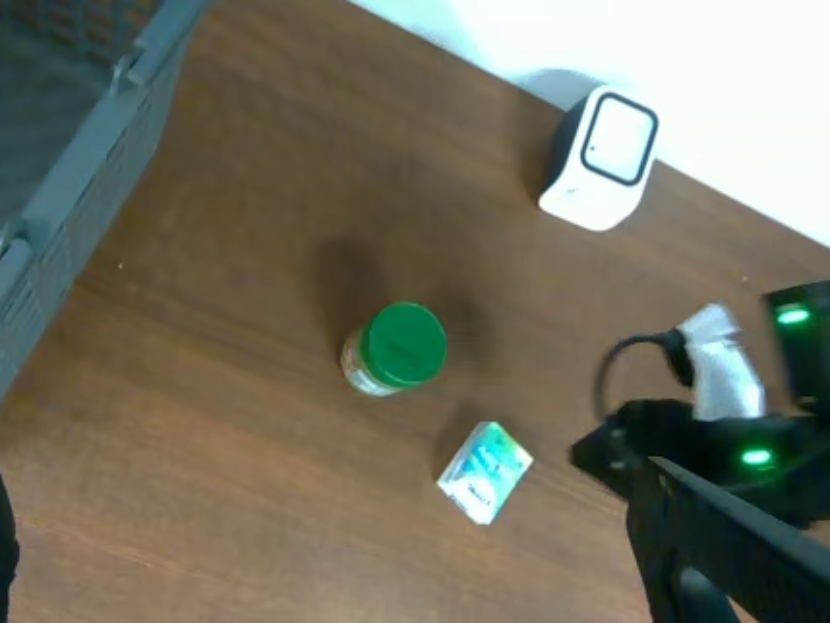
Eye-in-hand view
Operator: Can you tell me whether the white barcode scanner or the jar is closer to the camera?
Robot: jar
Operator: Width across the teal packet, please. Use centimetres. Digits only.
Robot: 5.4
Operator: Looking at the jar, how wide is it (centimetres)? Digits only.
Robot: 6.2
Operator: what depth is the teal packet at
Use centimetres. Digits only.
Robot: 54.8
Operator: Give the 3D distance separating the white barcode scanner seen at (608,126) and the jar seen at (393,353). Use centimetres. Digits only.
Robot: 34.8
